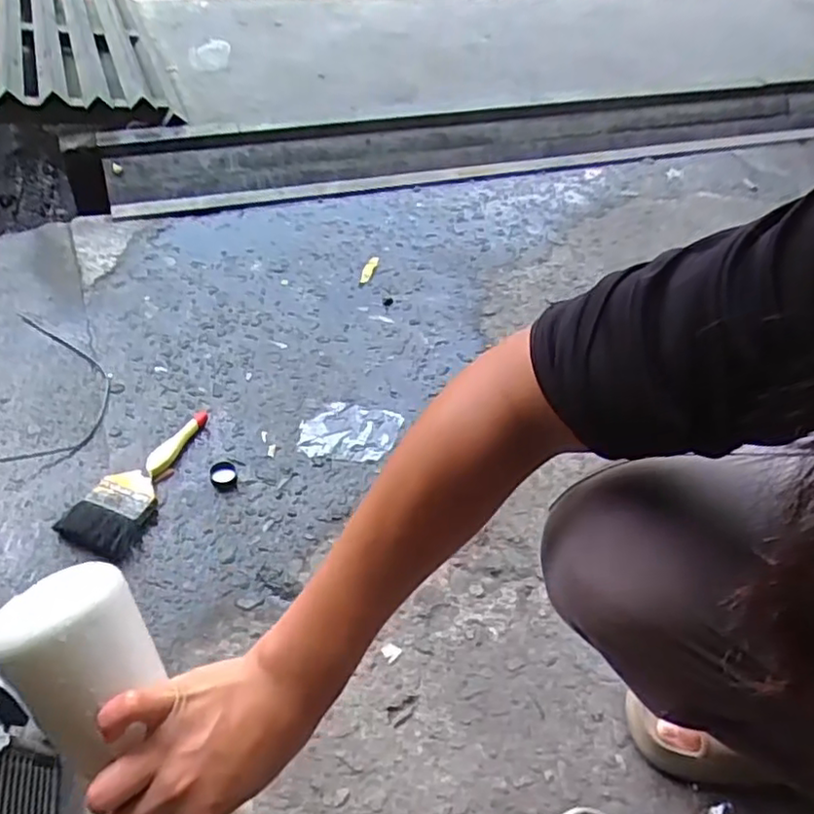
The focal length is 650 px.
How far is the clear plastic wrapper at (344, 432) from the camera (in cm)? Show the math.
Edge pixels: (299, 426), (400, 435)
Real span parallel to the image plane ≈ 12.6 cm
Apparent span = √((400 − 299)² + (435 − 426)²) = 101 px
Distance from the camera = focal length × real span / apparent span = 650 × 12.6 / 101 = 81.1 cm
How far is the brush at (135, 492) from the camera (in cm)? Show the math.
Edge pixels: (207, 412), (74, 546)
Real span parallel to the image plane ≈ 21.1 cm
Apparent span = √((207 − 74)² + (546 − 412)²) = 189 px
Distance from the camera = focal length × real span / apparent span = 650 × 21.1 / 189 = 72.6 cm
